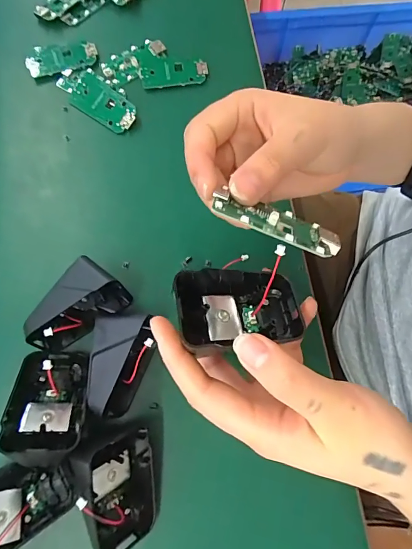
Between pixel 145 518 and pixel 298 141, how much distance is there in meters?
0.251

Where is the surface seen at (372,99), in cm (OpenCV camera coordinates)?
(34.2, -36.0, 71.8)

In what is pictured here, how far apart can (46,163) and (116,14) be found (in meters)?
0.177

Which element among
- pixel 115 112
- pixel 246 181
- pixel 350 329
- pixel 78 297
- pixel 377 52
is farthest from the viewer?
pixel 377 52

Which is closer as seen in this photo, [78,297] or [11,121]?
[78,297]

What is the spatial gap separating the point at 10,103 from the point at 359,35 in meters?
0.728

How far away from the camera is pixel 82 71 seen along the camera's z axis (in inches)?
13.16

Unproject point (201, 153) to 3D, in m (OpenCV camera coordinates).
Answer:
(-0.002, -0.060, 0.178)

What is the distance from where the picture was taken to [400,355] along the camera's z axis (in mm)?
332

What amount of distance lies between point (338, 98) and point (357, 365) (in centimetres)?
56.7

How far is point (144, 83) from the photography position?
1.098 ft

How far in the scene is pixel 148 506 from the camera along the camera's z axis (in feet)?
0.847

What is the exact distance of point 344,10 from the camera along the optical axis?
66.8cm

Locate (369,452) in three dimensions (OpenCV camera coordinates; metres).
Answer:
(0.076, 0.082, 0.176)

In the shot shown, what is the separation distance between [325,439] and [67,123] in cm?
31.5

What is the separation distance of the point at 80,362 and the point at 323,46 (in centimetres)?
80.0

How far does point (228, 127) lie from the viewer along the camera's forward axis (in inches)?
7.57

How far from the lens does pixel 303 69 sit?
2.459ft

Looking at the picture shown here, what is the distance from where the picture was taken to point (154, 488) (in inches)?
10.32

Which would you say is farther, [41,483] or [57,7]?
[57,7]

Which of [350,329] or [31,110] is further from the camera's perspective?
[350,329]

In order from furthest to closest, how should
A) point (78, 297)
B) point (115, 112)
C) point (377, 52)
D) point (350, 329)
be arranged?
1. point (377, 52)
2. point (350, 329)
3. point (115, 112)
4. point (78, 297)

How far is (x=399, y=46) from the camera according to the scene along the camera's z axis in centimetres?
73.5
